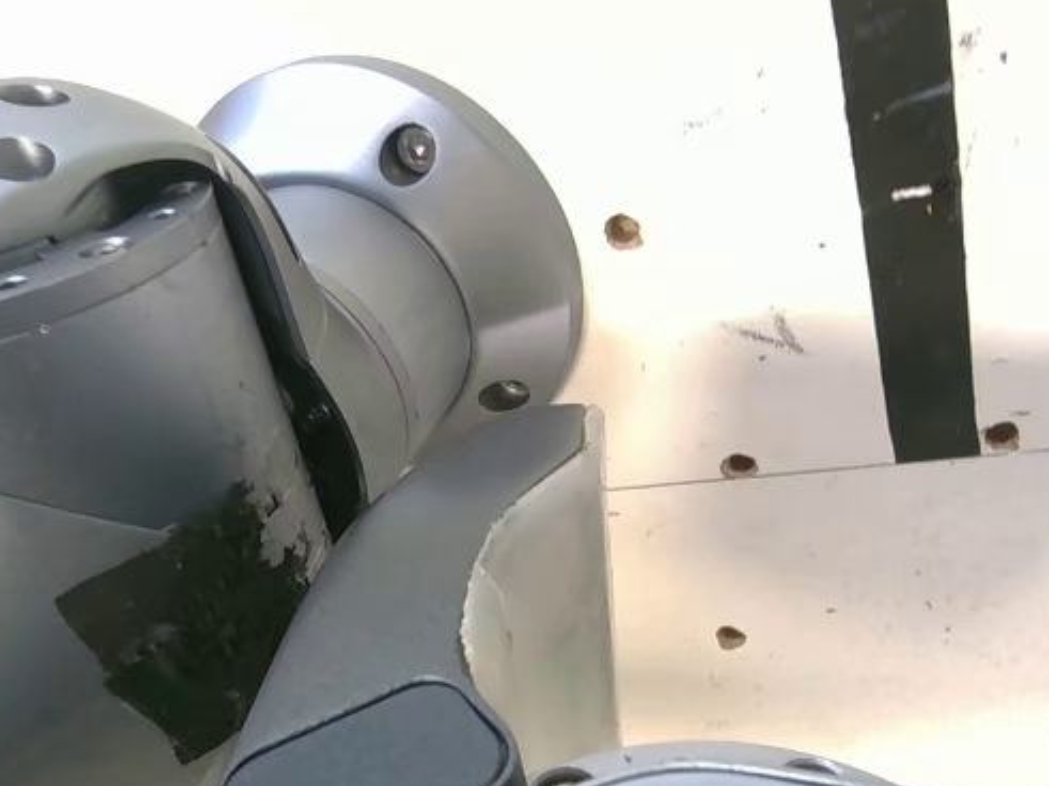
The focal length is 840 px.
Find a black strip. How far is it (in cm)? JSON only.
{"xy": [889, 20], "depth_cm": 15.5}
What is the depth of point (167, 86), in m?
0.197
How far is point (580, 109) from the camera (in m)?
0.178
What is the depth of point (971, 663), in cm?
24.8
